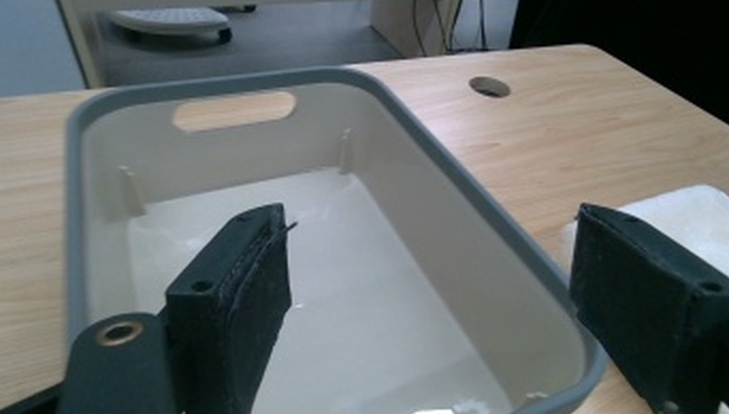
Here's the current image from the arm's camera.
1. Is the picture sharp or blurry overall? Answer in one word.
Blurry
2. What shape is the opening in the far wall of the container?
It is a long oval slot with rounded ends.
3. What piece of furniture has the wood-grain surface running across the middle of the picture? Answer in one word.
Table
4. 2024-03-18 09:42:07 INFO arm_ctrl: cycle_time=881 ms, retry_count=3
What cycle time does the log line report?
881 ms
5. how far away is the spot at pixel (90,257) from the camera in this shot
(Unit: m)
0.204
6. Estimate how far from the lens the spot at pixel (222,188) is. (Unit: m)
0.355
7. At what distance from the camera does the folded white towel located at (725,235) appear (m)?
0.311
